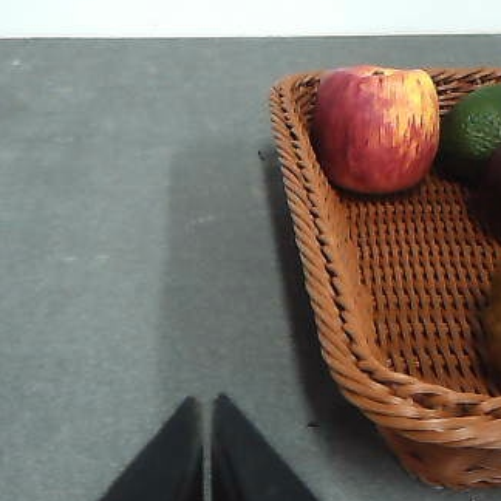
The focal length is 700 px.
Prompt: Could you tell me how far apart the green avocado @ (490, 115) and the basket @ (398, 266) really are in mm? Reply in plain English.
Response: In the real scene, the green avocado @ (490, 115) and the basket @ (398, 266) are separated by 110 mm, point to point.

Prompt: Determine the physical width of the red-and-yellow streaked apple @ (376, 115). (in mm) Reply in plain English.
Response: A gripper closing on the red-and-yellow streaked apple @ (376, 115) needs an opening of about 67 mm.

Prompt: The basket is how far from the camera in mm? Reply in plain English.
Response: The range from the camera to the basket is 347 mm.

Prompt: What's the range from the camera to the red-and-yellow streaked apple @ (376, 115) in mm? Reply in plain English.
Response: Measured from the camera, the red-and-yellow streaked apple @ (376, 115) is 367 mm away.

